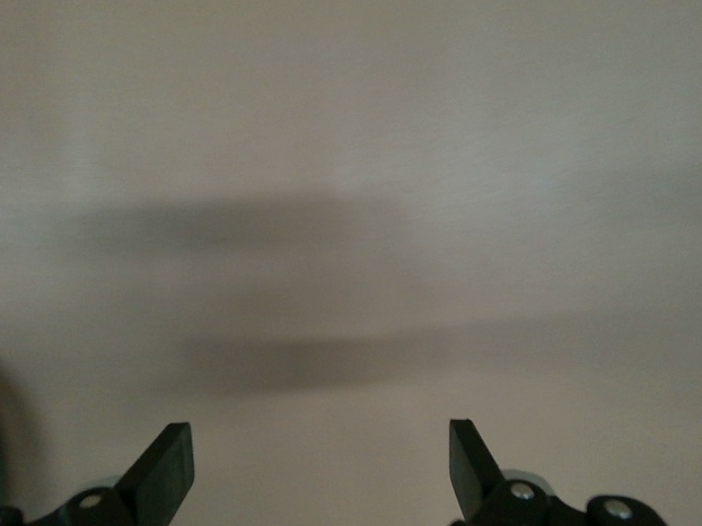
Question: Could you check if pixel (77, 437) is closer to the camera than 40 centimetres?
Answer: yes

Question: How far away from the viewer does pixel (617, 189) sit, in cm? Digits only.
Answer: 24.3

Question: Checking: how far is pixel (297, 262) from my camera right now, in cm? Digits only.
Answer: 25.0

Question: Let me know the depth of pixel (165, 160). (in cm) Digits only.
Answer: 24.3

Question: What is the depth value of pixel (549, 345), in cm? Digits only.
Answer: 25.6

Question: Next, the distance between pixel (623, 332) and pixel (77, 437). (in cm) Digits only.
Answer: 33.8

